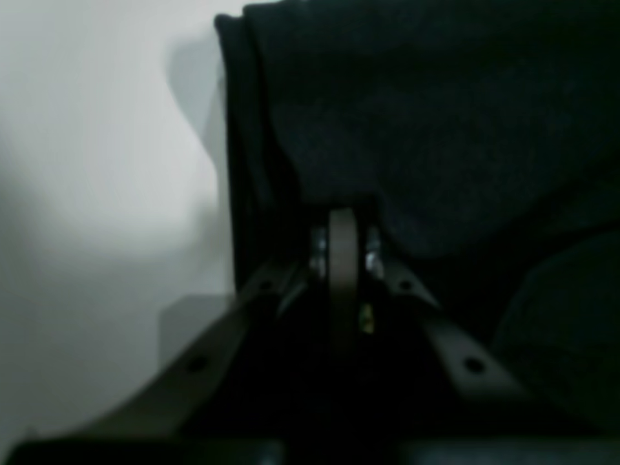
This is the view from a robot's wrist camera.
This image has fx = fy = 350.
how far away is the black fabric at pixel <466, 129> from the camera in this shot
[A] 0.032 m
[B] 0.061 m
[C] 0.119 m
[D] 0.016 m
[C] 0.119 m
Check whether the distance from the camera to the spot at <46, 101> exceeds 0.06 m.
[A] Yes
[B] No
[A] Yes
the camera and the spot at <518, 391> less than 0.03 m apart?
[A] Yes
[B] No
[B] No
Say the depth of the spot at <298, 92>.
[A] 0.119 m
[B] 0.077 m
[A] 0.119 m
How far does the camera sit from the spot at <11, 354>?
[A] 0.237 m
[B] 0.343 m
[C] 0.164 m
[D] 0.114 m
[C] 0.164 m
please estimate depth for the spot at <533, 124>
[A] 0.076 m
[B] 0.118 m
[B] 0.118 m
